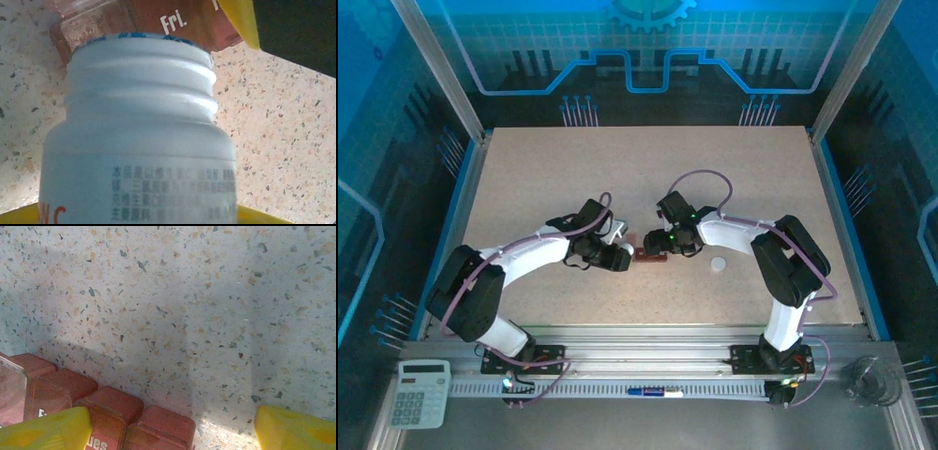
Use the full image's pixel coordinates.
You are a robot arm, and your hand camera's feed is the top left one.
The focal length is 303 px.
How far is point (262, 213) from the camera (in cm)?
8.0
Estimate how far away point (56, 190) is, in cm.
6.1
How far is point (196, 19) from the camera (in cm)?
12.1
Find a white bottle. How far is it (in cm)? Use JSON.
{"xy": [137, 174], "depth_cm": 5.6}
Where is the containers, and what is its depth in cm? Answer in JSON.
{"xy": [153, 13], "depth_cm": 11.3}
